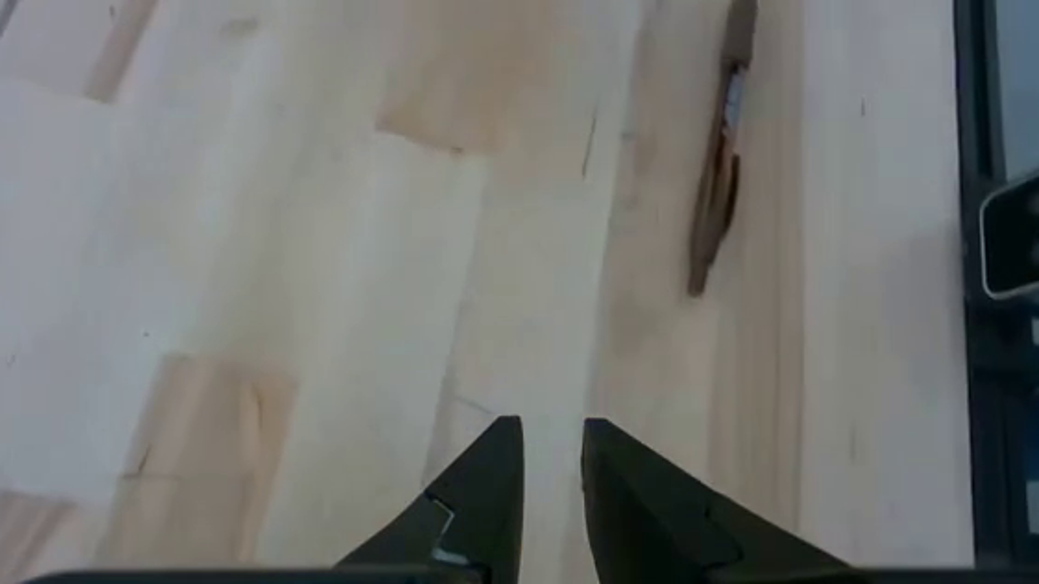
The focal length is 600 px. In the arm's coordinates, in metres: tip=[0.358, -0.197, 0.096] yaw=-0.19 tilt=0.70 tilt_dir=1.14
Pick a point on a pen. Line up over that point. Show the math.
Pen: pixel (720, 167)
Where the gripper would land: (475, 486)
Gap right in the image ≈ 0.094 m
Gap up in the image ≈ 0.123 m
Image right, in the arm's axes = (cos(yaw), sin(yaw)) = (cos(-0.19), sin(-0.19)) = (0.982, -0.189)
Image up, in the arm's axes = (-sin(yaw), cos(yaw)) = (0.189, 0.982)
Move = gap right × image right + gap up × image up = 0.094 × (0.982, -0.189) + 0.123 × (0.189, 0.982) = (0.116, 0.103) m
Goal = tip + move = (0.358, -0.197) + (0.116, 0.103) = (0.474, -0.094) m
Length of the move = √(0.116² + 0.103²) = 0.155 m
Lined up already (within 0.02 m)? 0.155 ≥ 0.02, so no
